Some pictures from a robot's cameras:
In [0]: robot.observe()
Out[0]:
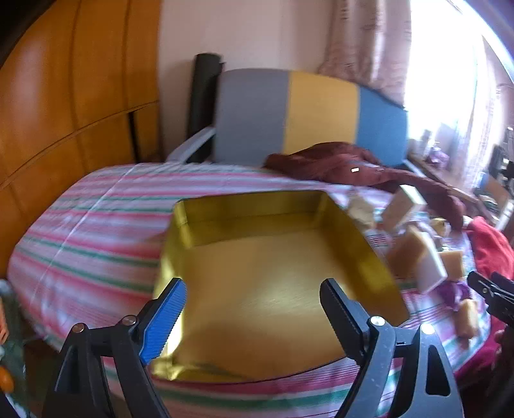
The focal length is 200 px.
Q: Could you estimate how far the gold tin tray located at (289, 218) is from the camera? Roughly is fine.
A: That's 36 cm.
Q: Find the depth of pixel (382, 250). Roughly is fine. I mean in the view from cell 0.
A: It's 30 cm away.
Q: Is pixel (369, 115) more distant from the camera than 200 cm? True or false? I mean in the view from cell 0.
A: False.
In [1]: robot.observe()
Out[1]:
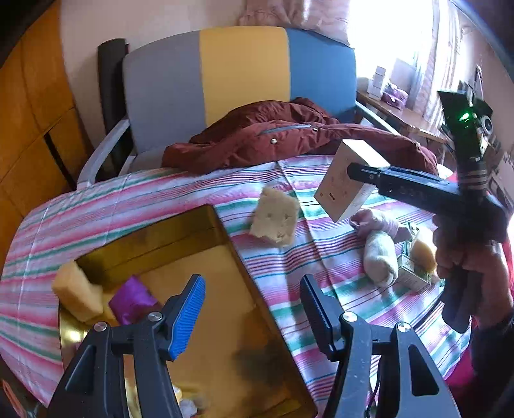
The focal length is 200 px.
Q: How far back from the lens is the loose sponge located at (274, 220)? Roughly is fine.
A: 26 cm, roughly.
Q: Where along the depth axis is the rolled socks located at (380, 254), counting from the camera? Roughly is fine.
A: I'd say 22 cm.
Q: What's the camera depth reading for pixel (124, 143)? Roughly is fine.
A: 79 cm.
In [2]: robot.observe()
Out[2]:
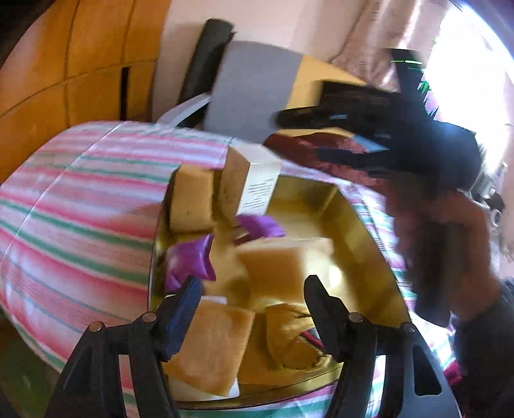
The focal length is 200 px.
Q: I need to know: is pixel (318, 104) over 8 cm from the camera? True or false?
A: True.
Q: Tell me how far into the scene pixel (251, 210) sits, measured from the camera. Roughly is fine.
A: I'd say 26 cm.
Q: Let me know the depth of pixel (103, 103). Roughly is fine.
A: It's 60 cm away.
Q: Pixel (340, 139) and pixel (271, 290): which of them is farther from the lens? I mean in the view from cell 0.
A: That would be pixel (340, 139).
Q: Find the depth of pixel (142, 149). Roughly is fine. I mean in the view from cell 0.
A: Somewhere near 103 cm.
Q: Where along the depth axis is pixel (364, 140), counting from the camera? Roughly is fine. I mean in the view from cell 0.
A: 86 cm or so.
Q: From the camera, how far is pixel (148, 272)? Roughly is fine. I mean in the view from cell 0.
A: It's roughly 26 cm from the lens.
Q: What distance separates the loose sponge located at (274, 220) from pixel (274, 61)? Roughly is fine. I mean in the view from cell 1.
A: Roughly 78 cm in a straight line.
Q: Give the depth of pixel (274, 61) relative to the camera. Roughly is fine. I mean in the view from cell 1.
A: Maybe 62 cm.
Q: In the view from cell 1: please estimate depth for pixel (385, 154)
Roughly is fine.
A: 41 cm from the camera.
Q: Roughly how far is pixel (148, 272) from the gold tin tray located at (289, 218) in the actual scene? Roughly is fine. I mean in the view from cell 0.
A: About 26 cm.
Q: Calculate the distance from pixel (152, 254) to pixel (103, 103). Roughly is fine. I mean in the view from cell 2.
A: About 97 cm apart.
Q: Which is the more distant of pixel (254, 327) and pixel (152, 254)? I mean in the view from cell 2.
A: Pixel (254, 327), it's more distant.
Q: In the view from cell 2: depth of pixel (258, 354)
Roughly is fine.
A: About 17 cm from the camera.
